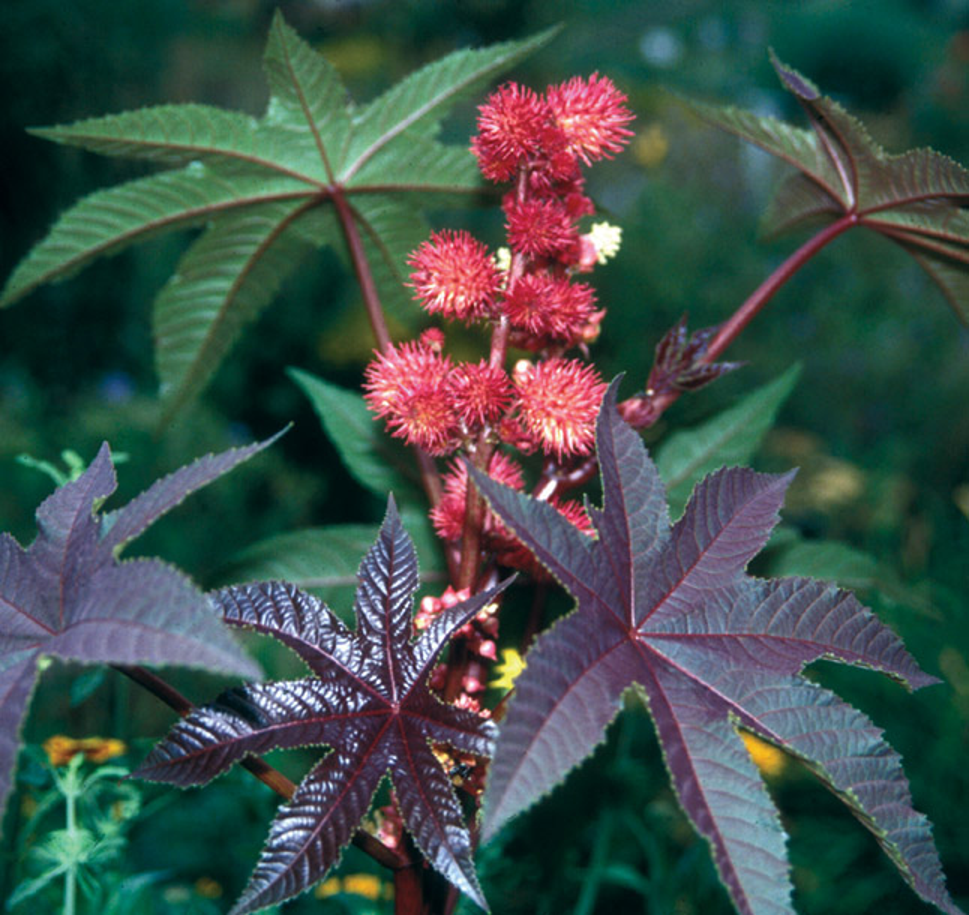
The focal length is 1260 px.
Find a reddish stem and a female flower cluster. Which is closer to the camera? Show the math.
Reddish stem: pixel (774, 285), depth ~ 34.3 cm
Female flower cluster: pixel (515, 288), depth ~ 29.3 cm
Comparison: 29.3 < 34.3
Answer: female flower cluster
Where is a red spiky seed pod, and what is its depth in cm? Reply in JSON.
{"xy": [414, 396], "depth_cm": 29.2}
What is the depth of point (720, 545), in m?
0.285
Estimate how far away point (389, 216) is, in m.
0.402
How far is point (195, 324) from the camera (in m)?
0.391
